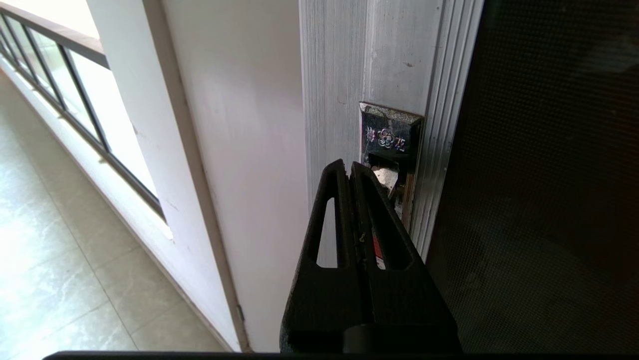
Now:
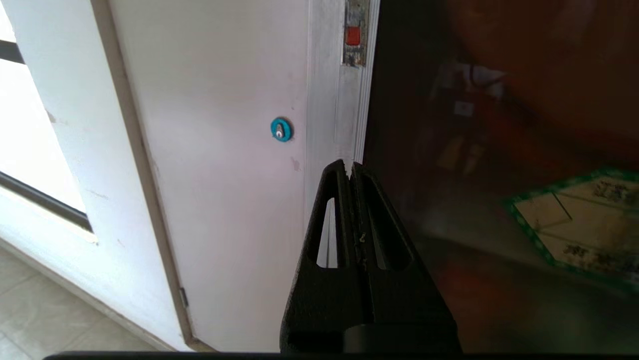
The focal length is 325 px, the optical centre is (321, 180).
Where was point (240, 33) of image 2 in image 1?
[286, 78]
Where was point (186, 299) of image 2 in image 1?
[242, 315]
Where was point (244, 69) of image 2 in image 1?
[291, 121]
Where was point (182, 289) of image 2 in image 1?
[239, 306]
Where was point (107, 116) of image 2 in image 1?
[171, 139]
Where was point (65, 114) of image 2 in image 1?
[143, 128]
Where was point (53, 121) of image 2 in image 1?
[136, 133]
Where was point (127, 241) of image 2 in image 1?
[193, 249]
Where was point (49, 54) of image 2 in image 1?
[127, 73]
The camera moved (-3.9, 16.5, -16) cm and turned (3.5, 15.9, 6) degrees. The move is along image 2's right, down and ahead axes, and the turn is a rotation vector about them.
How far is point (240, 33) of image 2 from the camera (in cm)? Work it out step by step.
Same point in image 1: (286, 78)
Lens distortion: small
With the camera's turn undone = (286, 78) rotated by (-3.5, -15.9, -6) degrees = (181, 102)
Parallax in y = 102 - 33 = 69 px
Pixels from centre = 102 - 180 = -78 px
Depth = (focal length × move down - pixels from centre × move ahead) / parallax = (325 × 16.5 - (-78) × (-16)) / 69 = (5362.5 - 1248) / 69 = 4114.5 / 69 = 59.6 cm
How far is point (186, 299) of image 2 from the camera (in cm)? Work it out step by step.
Same point in image 1: (242, 315)
Lens distortion: small
With the camera's turn undone = (242, 315) rotated by (-3.5, -15.9, -6) degrees = (151, 370)
Parallax in y = 370 - 299 = 71 px
Pixels from centre = 370 - 180 = 190 px
Depth = (focal length × move down - pixels from centre × move ahead) / parallax = (325 × 16.5 - 190 × (-16)) / 71 = (5362.5 - (-3040)) / 71 = 8402.5 / 71 = 118.3 cm
